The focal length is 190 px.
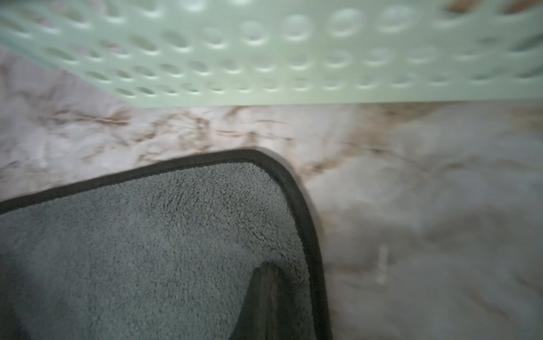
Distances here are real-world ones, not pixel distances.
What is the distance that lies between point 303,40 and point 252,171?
0.07 metres

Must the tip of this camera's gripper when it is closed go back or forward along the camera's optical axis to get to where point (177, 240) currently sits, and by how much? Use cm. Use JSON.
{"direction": "forward", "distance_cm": 1.8}

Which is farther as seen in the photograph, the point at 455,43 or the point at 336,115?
the point at 336,115

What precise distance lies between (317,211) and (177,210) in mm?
84

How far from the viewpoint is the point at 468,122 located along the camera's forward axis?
0.308 ft

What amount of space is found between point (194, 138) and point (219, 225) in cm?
5.4

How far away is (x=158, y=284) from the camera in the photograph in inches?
4.28

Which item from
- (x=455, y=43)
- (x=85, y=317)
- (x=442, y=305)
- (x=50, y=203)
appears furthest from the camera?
(x=50, y=203)

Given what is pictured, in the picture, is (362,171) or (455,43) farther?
(362,171)

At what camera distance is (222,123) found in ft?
0.40

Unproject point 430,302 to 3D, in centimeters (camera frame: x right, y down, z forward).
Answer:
(7.2, 5.5, 8.4)

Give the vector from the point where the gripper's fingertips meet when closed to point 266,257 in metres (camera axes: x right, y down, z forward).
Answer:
(-0.001, -0.006, 0.007)

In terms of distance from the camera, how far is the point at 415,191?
3.66 inches

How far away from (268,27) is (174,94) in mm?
74

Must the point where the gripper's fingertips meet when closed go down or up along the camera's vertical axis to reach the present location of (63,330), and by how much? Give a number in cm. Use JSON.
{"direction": "down", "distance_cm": 4.1}

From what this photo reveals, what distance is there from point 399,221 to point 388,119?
0.05 meters

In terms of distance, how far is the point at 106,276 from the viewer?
0.381 feet

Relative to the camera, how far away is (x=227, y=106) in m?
0.12

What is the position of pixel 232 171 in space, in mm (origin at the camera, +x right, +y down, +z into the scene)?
(-21, 2, 115)

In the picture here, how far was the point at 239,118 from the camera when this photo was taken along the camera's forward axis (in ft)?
0.39

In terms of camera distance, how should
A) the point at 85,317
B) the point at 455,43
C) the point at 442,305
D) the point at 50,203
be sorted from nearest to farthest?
the point at 455,43
the point at 442,305
the point at 85,317
the point at 50,203

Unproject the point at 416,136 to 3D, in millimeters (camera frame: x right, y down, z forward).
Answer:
(77, -16, 98)

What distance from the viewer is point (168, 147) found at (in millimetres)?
127

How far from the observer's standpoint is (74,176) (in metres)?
0.14

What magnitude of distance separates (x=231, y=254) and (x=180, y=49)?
0.10 meters

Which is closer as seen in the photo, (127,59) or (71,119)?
(127,59)

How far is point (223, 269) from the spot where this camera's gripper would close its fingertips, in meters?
0.03
